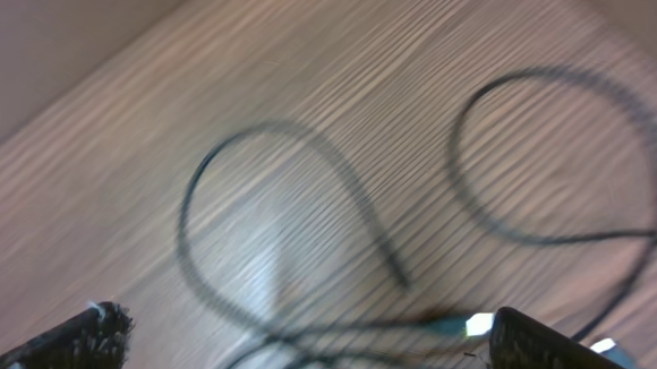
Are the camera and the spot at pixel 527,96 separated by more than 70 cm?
No
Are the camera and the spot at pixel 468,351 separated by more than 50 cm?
No
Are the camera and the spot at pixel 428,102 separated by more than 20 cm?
Yes
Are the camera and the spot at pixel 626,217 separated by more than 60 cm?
No
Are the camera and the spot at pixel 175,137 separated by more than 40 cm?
No
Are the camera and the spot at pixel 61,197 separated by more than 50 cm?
No
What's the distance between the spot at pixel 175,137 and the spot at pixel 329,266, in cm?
16
